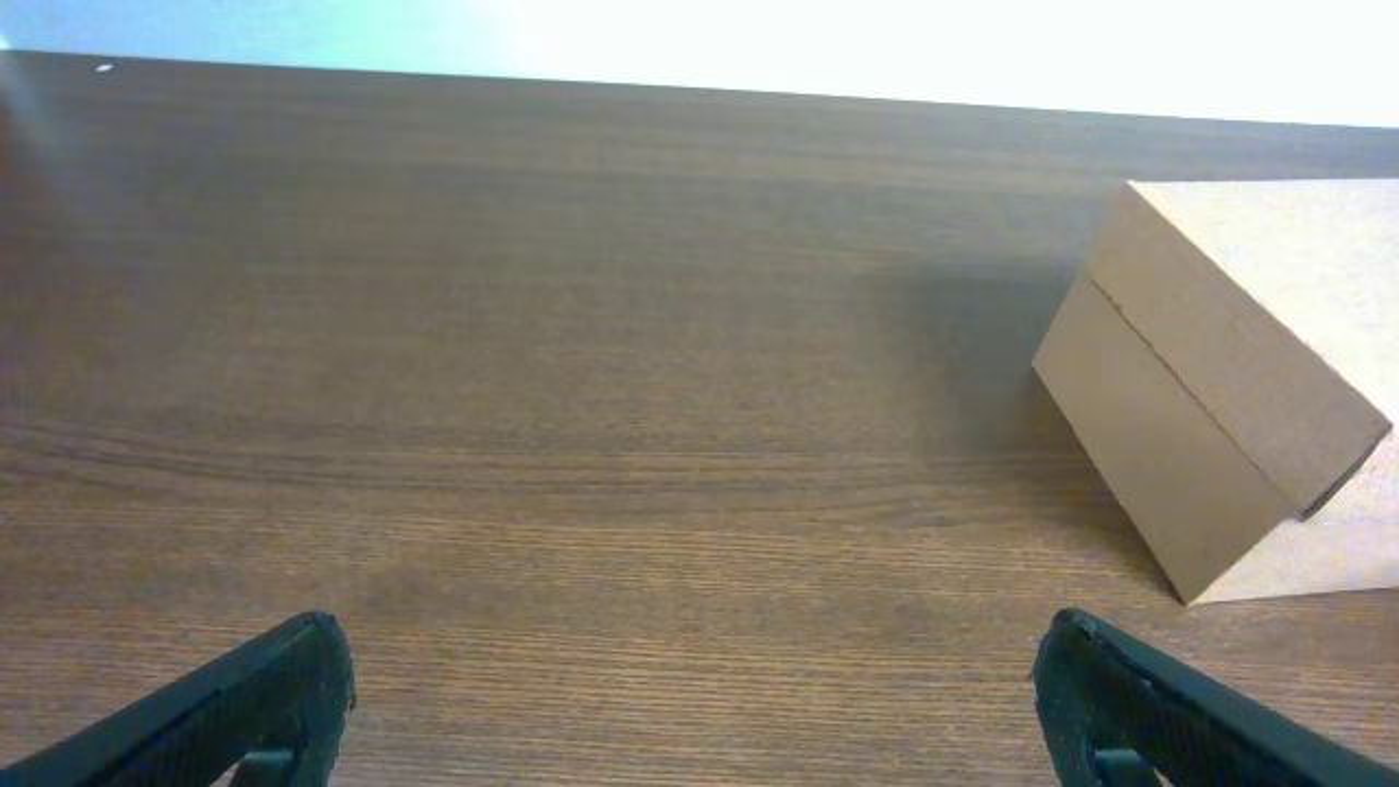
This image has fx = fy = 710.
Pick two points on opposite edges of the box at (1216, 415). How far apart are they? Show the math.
True size ≈ 16.1 cm
Edge pixels: (1216, 184), (1216, 600)
Size in the image = 600 - 184 = 416 px
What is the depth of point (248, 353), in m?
0.329
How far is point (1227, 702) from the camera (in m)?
0.068
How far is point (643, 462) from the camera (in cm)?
29.6
